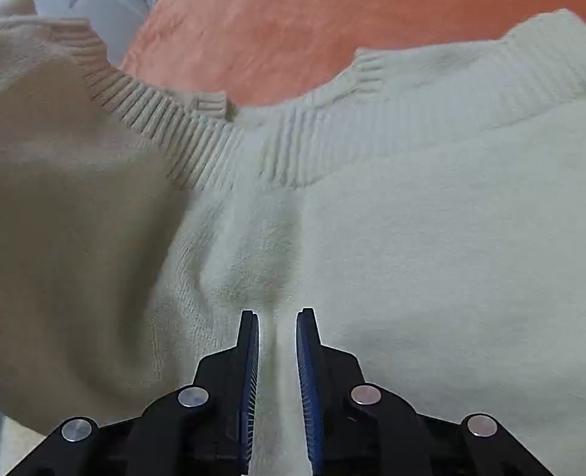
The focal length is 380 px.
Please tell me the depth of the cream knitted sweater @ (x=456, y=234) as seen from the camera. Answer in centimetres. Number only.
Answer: 15.8
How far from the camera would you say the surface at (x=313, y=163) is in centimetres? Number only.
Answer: 22.3
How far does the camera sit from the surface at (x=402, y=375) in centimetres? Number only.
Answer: 14.4
